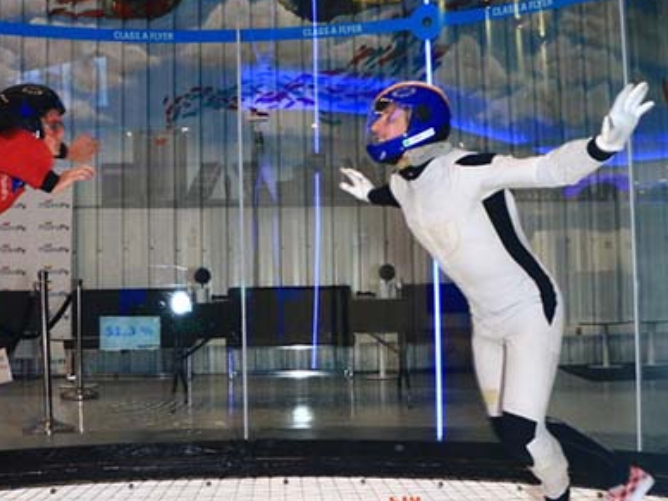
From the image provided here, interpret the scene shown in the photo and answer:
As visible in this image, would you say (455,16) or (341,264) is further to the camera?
(341,264)

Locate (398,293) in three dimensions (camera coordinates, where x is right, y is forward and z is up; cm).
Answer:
(48, 659, -32)

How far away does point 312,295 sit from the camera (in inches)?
261

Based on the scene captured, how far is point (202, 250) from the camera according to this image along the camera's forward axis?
313 inches

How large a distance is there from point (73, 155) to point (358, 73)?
3297 millimetres

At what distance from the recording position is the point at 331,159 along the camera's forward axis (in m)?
6.49

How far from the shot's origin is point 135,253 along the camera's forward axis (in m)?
8.02

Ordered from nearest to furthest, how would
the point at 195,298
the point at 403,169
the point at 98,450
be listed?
the point at 403,169, the point at 98,450, the point at 195,298

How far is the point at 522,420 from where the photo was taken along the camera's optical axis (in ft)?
9.50

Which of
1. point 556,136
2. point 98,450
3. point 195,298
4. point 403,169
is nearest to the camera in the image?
point 403,169

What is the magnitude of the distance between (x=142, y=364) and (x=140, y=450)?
9.55 ft

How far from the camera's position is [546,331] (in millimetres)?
2929

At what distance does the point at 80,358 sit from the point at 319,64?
2983 millimetres

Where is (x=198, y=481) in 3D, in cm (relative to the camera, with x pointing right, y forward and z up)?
(-70, 445, -119)

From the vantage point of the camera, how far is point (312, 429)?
544 cm

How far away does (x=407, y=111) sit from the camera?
3.03 metres

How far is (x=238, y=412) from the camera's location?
20.7 feet

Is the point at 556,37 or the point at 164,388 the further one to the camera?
the point at 164,388

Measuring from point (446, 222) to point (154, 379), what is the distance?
5.01 m

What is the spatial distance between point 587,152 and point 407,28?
3066 mm

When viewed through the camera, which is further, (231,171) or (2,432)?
(231,171)

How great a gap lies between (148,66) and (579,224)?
4266 millimetres

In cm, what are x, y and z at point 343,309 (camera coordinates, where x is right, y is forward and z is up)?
(7, 660, -44)
